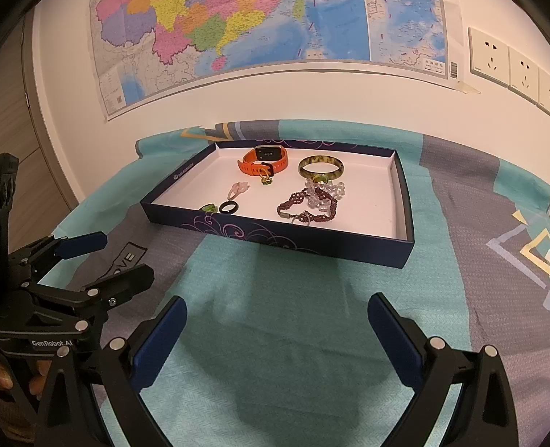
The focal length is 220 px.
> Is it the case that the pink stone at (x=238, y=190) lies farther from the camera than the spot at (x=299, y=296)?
Yes.
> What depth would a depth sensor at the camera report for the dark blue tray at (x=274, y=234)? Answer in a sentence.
The camera is separated from the dark blue tray at (x=274, y=234) by 0.190 m.
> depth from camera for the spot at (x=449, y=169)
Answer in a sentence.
The range from the camera to the spot at (x=449, y=169) is 0.290 m.
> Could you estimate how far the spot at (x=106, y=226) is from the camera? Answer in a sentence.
Relative to the camera, the spot at (x=106, y=226) sits at a depth of 0.273 m.
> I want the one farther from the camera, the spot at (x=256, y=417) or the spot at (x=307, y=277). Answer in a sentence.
Out of the spot at (x=256, y=417) and the spot at (x=307, y=277), the one further from the camera is the spot at (x=307, y=277).
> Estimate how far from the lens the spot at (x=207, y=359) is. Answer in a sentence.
From the lens, the spot at (x=207, y=359) is about 0.127 m away.
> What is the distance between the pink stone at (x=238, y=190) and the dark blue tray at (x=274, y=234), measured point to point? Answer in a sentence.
Taking depth into account, the pink stone at (x=238, y=190) and the dark blue tray at (x=274, y=234) are 0.108 m apart.
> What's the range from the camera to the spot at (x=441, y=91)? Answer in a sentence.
The z-distance from the camera to the spot at (x=441, y=91) is 0.238 m.
